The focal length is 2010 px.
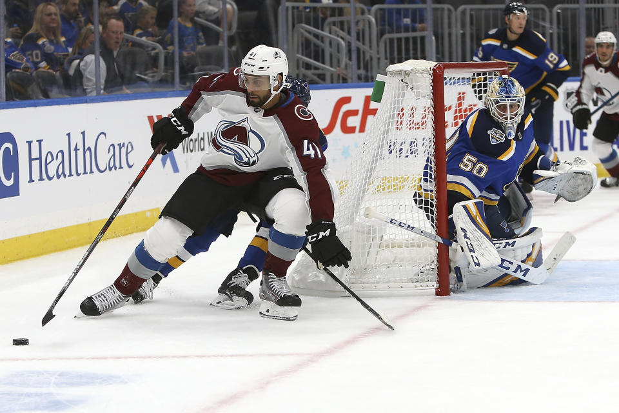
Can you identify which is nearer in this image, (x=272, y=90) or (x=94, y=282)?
(x=272, y=90)

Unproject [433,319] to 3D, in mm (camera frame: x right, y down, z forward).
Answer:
(426, 389, 6906)

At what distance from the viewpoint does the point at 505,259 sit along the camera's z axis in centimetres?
771

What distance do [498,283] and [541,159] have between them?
0.58 m

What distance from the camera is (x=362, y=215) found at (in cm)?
813

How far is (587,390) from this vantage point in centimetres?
515

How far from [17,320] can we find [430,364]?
1.95 metres

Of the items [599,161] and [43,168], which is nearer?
[43,168]

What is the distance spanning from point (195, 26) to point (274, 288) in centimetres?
664

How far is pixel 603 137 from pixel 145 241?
28.3ft

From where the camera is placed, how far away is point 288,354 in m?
5.96

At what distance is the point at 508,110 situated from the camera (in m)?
7.73

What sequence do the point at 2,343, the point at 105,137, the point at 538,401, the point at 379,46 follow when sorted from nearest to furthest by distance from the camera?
the point at 538,401 → the point at 2,343 → the point at 105,137 → the point at 379,46

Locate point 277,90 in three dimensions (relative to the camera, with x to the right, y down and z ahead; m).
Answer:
(-0.11, -0.39, 6.83)

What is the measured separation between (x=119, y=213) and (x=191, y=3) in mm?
2710

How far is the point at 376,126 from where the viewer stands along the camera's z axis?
8195mm

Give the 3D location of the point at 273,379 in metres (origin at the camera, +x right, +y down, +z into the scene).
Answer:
(-0.10, 0.46, 5.41)

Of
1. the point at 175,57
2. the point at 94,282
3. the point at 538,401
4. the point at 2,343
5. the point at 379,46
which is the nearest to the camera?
the point at 538,401

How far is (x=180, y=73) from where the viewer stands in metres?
13.2

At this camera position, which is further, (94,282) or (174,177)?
(174,177)

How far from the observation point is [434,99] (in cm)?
775

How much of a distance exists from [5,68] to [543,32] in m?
8.29

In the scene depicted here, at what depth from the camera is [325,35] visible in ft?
51.8
